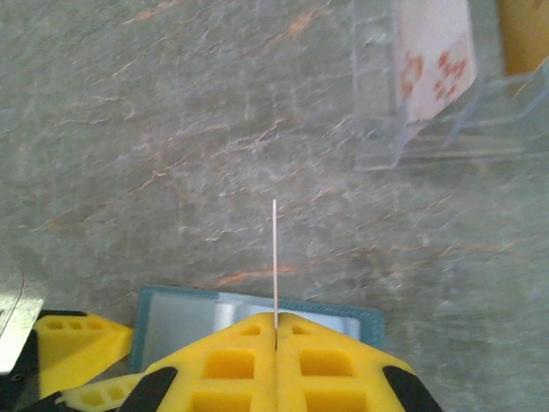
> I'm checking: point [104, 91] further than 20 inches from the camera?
no
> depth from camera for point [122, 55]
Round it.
approx. 31 centimeters
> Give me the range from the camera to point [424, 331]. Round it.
approx. 16 centimeters
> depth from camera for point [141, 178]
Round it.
approx. 27 centimeters
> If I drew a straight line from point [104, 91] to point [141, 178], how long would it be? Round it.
approx. 11 centimeters
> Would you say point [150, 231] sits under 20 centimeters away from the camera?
no
